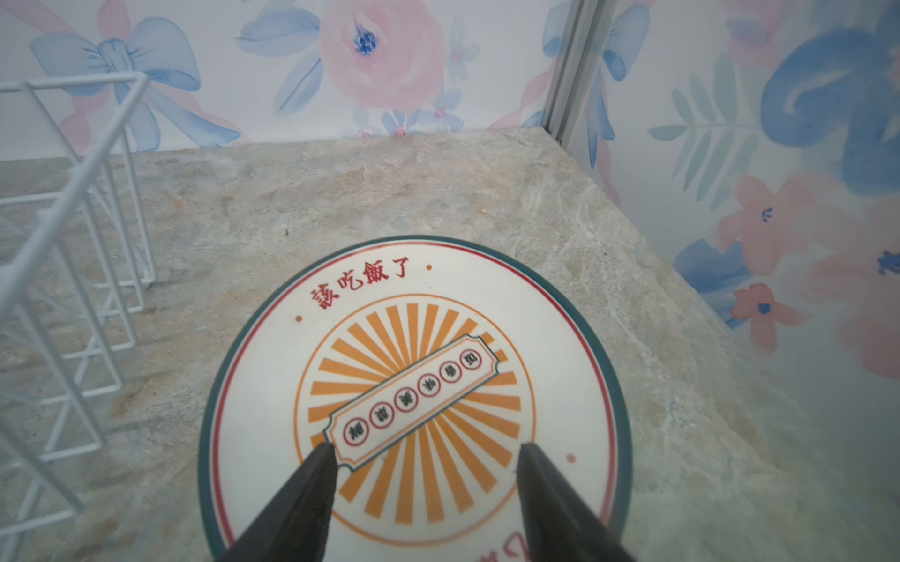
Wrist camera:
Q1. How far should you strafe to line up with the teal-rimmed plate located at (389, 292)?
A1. 20 millimeters to the left, roughly.

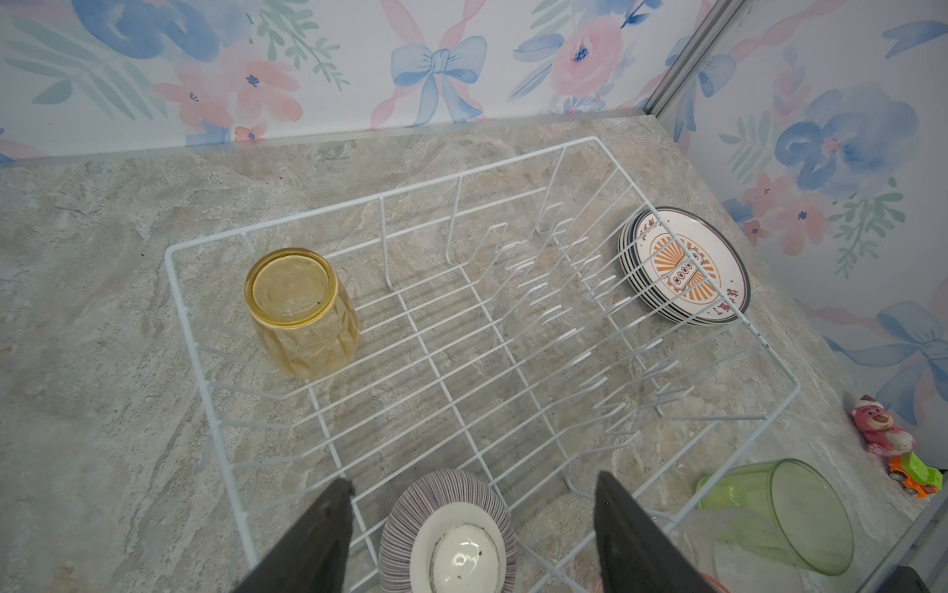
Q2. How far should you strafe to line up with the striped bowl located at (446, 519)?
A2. 13 millimeters to the left, roughly.

